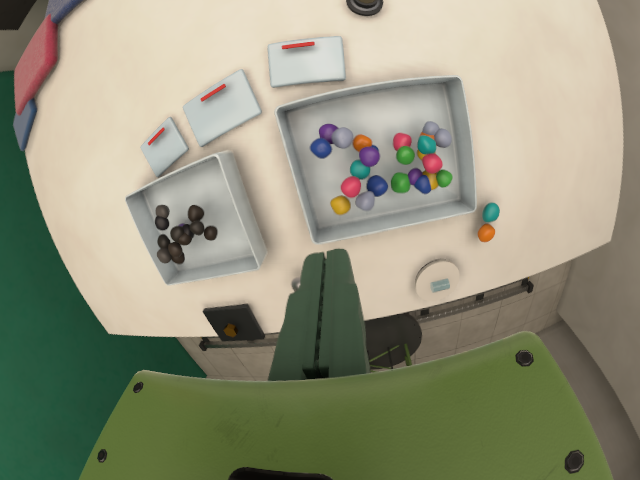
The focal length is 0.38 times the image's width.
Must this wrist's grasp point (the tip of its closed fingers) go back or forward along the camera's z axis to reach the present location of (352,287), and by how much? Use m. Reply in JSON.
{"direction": "back", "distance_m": 0.055}

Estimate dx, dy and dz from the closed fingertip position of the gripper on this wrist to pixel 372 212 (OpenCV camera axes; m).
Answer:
(0.085, -0.055, 0.272)

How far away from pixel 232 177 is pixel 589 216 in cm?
88.1

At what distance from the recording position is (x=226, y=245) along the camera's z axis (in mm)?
463

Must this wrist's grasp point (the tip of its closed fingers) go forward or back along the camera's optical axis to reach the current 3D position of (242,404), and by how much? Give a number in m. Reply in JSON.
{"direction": "back", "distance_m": 0.105}

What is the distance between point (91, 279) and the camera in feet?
1.844

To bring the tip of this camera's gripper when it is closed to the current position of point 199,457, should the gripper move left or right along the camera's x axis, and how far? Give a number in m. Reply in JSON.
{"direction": "left", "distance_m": 0.029}

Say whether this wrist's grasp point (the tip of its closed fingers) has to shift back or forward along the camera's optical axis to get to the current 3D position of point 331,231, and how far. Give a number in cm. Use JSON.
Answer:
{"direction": "forward", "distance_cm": 26.9}

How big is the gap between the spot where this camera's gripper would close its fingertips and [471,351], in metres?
0.110

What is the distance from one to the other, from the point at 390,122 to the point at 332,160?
0.114 meters

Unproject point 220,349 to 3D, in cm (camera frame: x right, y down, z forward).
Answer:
(-81.3, 89.5, 175.5)

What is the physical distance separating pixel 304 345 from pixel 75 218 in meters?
0.824

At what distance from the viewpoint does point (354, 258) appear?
0.464 metres

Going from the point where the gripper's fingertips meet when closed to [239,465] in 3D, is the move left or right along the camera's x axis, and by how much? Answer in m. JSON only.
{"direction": "left", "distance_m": 0.020}

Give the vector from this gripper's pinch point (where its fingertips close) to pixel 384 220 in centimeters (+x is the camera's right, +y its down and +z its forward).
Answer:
(10.2, -4.0, 25.4)

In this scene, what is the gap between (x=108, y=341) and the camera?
1.088 meters

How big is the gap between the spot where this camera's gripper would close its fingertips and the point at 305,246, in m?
0.315

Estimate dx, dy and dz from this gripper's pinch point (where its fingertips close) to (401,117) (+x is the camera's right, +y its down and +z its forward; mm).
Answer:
(124, -203, 198)

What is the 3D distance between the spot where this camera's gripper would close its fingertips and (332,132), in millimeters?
218

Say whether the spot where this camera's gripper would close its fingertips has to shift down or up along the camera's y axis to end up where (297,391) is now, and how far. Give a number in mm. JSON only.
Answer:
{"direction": "down", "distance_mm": 23}
